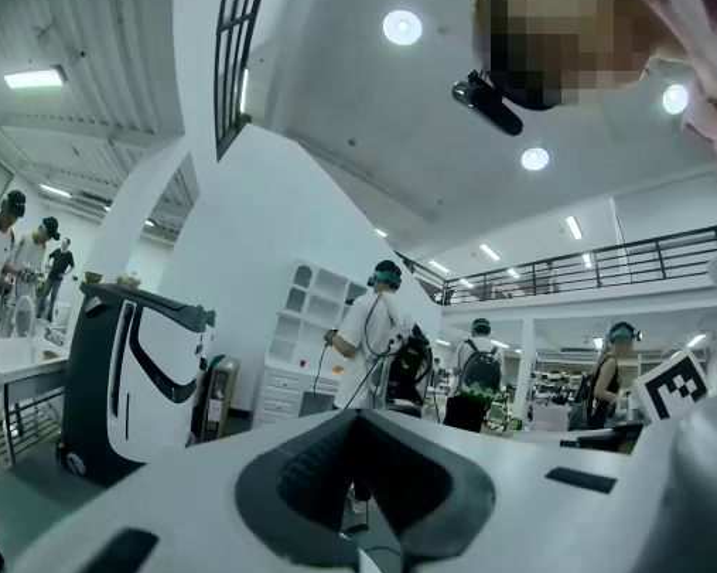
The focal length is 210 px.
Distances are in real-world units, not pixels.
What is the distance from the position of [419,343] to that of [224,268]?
2063 millimetres

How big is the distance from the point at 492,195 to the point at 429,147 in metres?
2.25

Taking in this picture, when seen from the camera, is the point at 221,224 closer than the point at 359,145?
Yes

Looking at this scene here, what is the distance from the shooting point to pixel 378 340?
1073mm

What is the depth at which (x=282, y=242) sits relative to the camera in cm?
239.0

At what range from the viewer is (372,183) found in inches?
238.67

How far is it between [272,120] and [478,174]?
16.385ft

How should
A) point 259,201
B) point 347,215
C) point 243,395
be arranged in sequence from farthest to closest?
point 347,215 → point 259,201 → point 243,395

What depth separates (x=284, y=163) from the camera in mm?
2590

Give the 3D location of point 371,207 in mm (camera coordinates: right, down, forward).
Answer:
(438, -2720, 7106)

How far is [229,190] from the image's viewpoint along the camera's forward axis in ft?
7.22

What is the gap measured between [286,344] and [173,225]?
11.693ft

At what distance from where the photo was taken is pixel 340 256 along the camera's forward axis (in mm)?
2714

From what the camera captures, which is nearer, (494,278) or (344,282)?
(344,282)

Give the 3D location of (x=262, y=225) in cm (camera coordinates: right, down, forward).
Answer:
(-110.7, -72.0, 231.2)

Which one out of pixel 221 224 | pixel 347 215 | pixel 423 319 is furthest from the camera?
pixel 423 319

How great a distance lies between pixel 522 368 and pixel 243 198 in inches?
214.92

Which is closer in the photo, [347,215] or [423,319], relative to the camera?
[347,215]

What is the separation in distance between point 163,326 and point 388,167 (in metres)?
6.15

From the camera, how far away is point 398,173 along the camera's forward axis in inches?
221.86

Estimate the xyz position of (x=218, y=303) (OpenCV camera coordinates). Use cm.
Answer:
(-144.5, 15.6, 195.2)

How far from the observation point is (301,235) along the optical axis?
8.266 feet

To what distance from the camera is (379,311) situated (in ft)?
3.70
